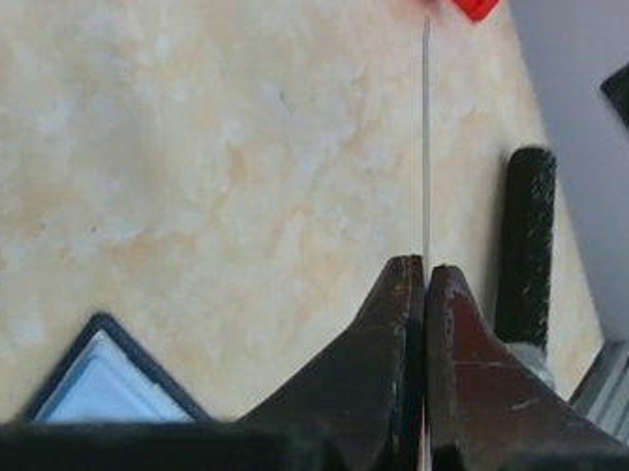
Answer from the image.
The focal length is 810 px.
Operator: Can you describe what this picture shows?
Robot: A dark gripper holds a thin, straight strand or rod above a mottled beige surface, with a black cylindrical object to the right, a dark-edged pale blue item at the lower left and something red at the top.
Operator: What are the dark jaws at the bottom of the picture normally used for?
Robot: They are normally used for gripping and holding things.
Operator: Is the camera closer to the spot @ (425,134) than to the point at (567,2)?
Robot: Yes
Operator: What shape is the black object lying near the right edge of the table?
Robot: Long and cylindrical
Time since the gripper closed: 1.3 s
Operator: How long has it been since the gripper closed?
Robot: It has been 1.3 seconds since the gripper closed.
